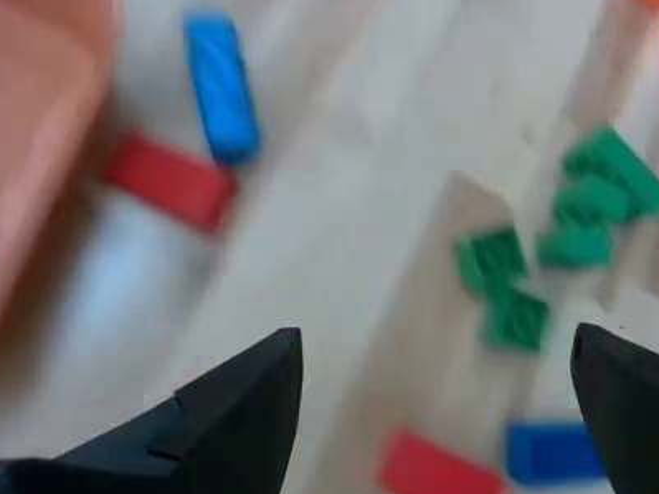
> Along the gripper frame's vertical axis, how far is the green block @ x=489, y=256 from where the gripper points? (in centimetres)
4.2 down
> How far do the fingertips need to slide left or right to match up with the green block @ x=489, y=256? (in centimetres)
4.6 right
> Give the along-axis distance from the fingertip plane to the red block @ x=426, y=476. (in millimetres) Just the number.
113
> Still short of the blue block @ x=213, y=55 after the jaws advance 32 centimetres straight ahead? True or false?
False
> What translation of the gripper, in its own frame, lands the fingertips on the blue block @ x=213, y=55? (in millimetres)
91 left, 61 up and 169 forward
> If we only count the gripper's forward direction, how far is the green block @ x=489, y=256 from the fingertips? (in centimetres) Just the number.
18.1
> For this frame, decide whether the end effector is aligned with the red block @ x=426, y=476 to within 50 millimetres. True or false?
False
